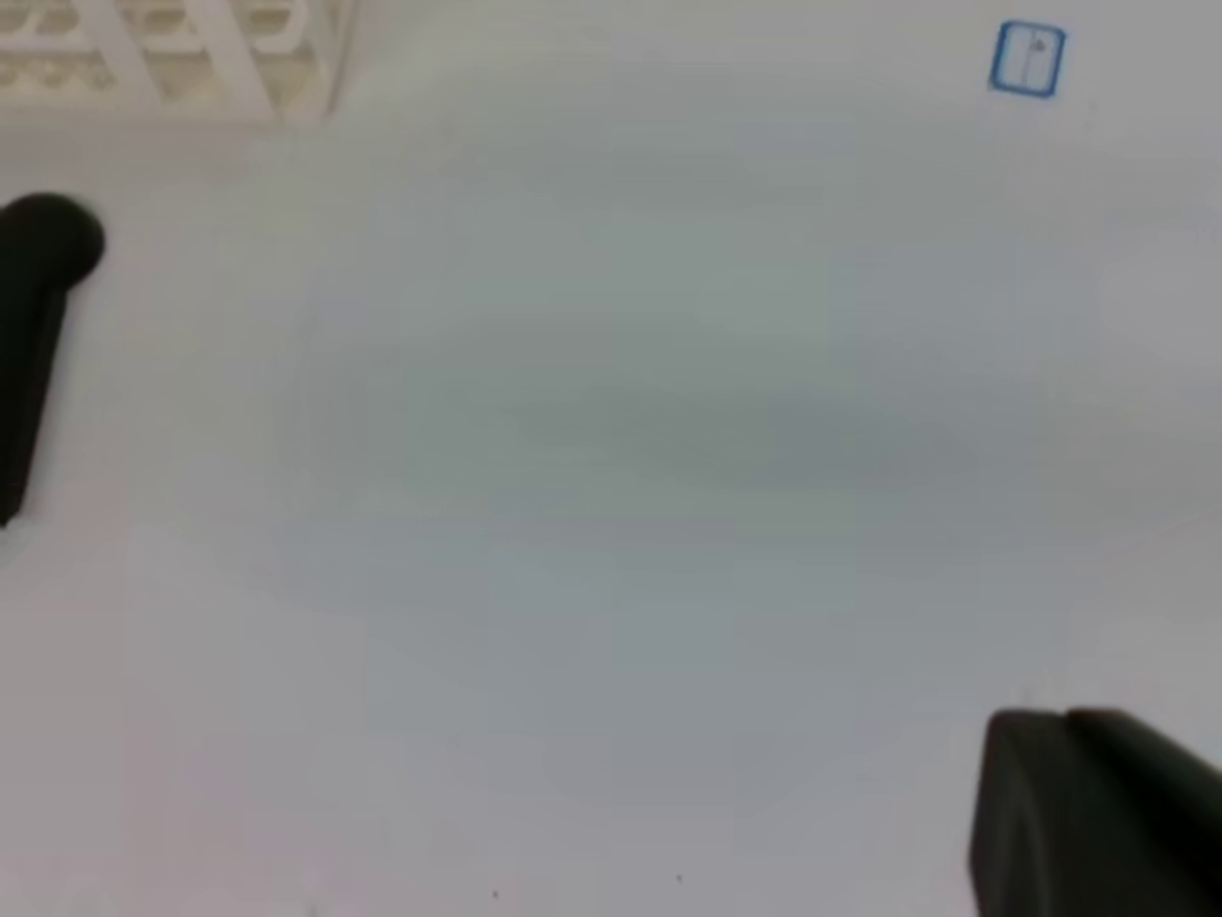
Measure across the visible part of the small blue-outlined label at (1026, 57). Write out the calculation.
Physical size ≈ 2.9 cm
Edges: (995, 52), (1060, 64)
Apparent size = √((1060 − 995)² + (64 − 52)²) = 66 px
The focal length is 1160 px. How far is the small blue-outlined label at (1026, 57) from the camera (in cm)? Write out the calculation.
Distance = focal length × physical size ÷ apparent size = 1160 × 2.9 ÷ 66 = 51.0 cm
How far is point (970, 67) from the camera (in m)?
0.52
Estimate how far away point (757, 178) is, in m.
0.49
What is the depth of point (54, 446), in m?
0.45
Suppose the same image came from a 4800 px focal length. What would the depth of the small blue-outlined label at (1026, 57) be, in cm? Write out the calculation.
Distance = focal length × physical size ÷ apparent size = 4800 × 2.9 ÷ 66 = 210.9 cm
